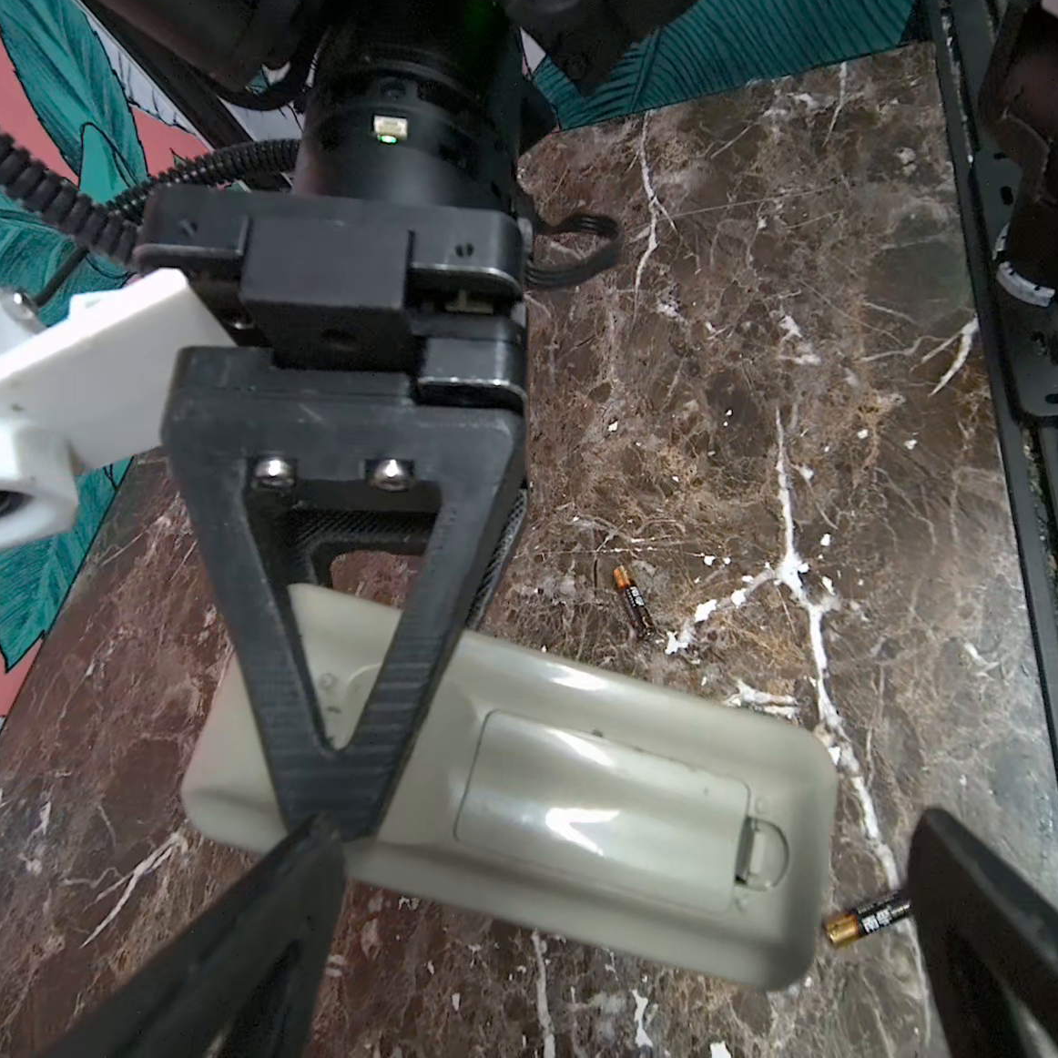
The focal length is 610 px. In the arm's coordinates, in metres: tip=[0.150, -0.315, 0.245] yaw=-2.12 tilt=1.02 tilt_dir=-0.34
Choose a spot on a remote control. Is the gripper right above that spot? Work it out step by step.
Remote control: pixel (596, 797)
Spot straight below the gripper: (667, 852)
Error right in the image ~ -0.012 m
Error up in the image ~ 0.009 m
Image right, in the arm's axes = (cos(yaw), sin(yaw)) = (cos(-2.12), sin(-2.12)) = (-0.522, -0.853)
Image up, in the arm's axes = (-sin(yaw), cos(yaw)) = (0.853, -0.522)
Move = error right * image right + error up * image up = -0.012 * (-0.522, -0.853) + 0.009 * (0.853, -0.522) = (0.014, 0.006) m
Goal = tip + move = (0.150, -0.315) + (0.014, 0.006) = (0.164, -0.309) m
Distance to move = sqrt(0.014**2 + 0.006**2) = 0.015 m
Lined up (within 0.02 m)? 0.015 < 0.02, so yes
